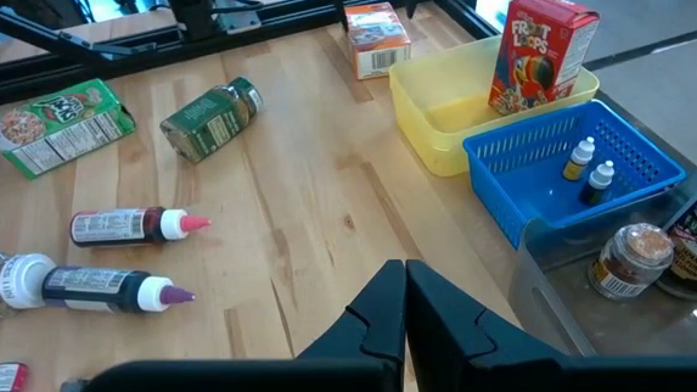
If the small jar at (631, 263) is nudged a bit to the left in the camera view, does the horizontal gap between it and the green spice jar at (214, 117) shrink?
Yes.
The green spice jar at (214, 117) would end up on which side, left or right, if the picture were turned through 180°?
Right.
Would a person facing the camera need to reach to their right to get the blue basket at (517, 154)?
No.
If the blue basket at (517, 154) were slid straight up to the top edge of the photo, would it still be in the left half?
No.
